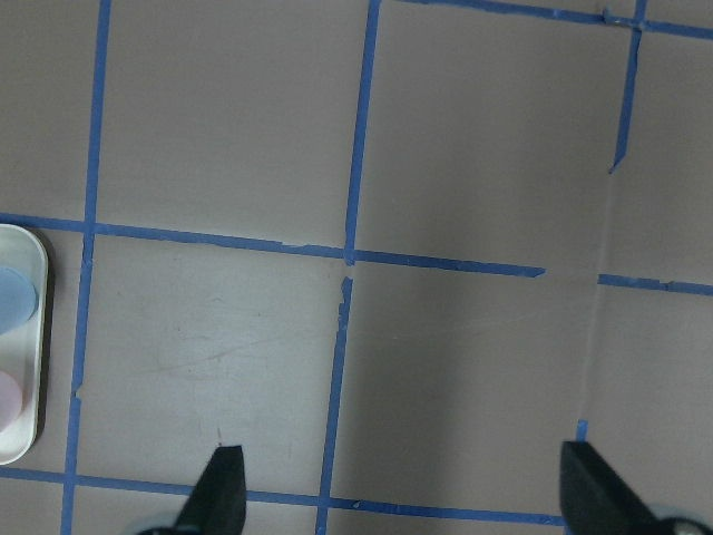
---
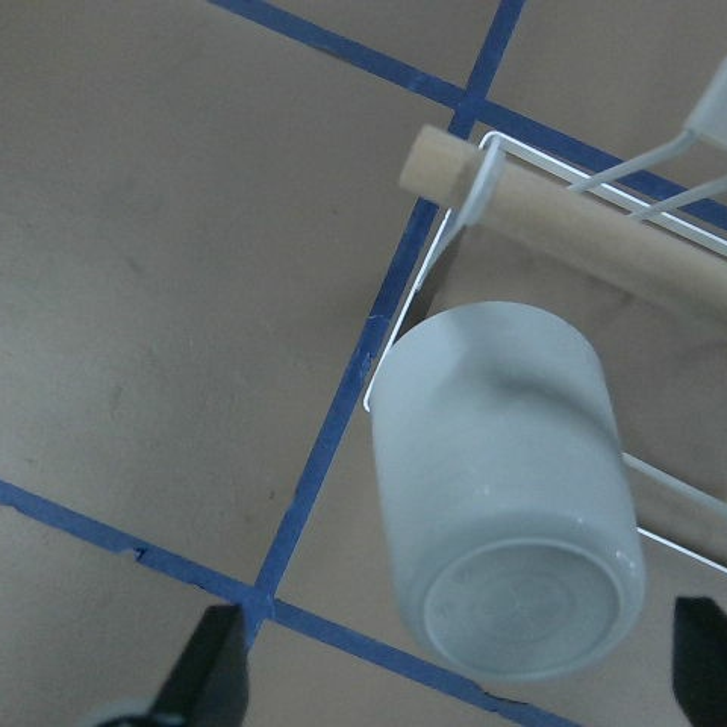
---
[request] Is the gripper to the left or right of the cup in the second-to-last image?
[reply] right
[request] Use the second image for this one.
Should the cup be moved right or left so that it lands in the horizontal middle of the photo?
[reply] left
